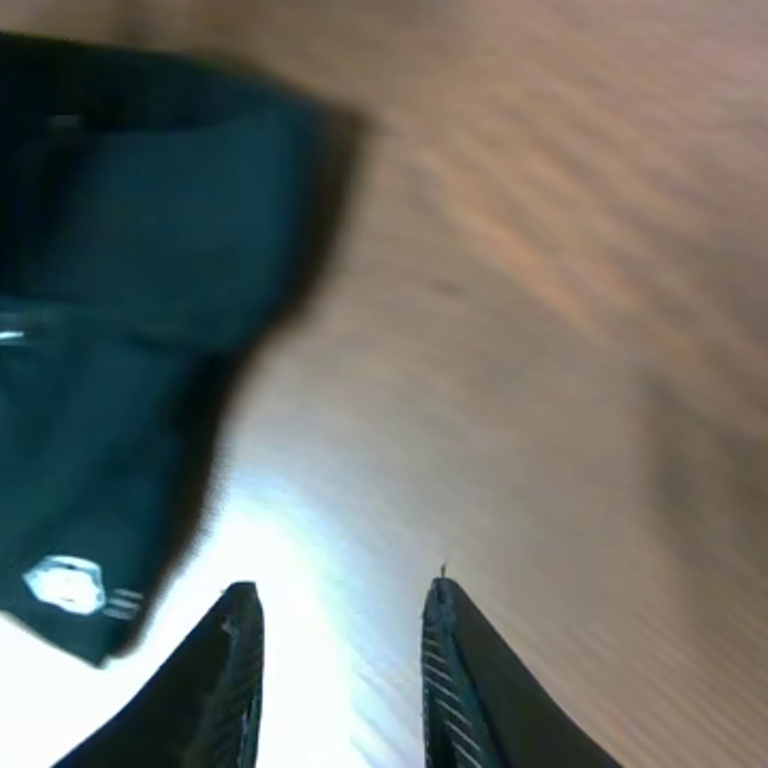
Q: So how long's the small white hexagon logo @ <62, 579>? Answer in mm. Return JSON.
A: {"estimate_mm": 27}
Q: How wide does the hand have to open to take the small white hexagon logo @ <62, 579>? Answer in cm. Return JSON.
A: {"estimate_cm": 1.8}
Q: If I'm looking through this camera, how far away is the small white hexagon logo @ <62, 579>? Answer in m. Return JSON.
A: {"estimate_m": 0.231}
